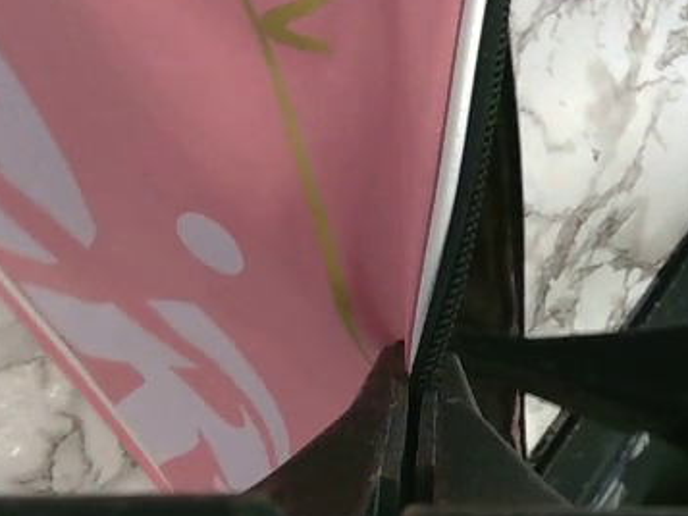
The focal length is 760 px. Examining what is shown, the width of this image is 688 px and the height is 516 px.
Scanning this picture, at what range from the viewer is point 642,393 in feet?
0.526

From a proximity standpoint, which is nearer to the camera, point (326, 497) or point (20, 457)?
point (326, 497)

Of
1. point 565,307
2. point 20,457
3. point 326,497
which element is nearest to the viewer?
point 326,497

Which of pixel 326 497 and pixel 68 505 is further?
pixel 326 497

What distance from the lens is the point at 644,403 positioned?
166 mm

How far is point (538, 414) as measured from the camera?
44.7 centimetres

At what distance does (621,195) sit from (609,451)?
17.5 centimetres

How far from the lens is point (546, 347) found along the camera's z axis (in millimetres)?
184

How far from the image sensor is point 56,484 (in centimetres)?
30.4

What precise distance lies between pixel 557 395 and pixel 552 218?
0.251 m

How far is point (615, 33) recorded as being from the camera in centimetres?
44.1

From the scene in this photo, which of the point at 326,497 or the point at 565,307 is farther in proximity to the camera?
the point at 565,307

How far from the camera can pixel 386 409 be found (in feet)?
0.362

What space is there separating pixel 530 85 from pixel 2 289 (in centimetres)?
27.6

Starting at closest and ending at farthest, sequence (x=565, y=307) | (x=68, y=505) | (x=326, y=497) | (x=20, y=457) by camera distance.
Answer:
(x=68, y=505) < (x=326, y=497) < (x=20, y=457) < (x=565, y=307)

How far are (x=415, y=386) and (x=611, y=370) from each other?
0.223 feet

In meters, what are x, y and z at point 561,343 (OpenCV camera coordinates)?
(0.054, 0.021, 0.182)

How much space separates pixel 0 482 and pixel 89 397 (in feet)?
0.136

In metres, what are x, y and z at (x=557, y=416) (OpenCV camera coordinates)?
(0.134, 0.100, 0.458)

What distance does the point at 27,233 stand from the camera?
0.864ft

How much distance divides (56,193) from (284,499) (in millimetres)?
191

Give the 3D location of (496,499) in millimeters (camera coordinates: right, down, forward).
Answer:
(16, 25, 77)

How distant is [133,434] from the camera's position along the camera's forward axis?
304mm
